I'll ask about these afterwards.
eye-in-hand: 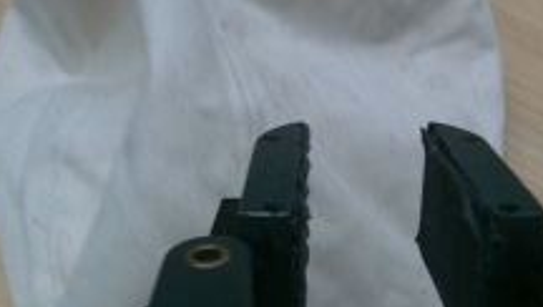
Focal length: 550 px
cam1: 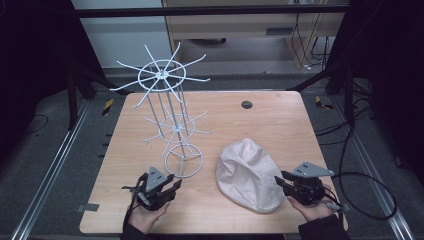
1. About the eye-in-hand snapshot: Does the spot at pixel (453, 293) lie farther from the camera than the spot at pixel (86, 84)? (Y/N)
N
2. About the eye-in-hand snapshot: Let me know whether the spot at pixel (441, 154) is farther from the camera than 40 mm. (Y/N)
Y
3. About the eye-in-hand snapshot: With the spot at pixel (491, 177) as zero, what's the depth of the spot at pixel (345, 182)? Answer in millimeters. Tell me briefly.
Something like 126 mm.
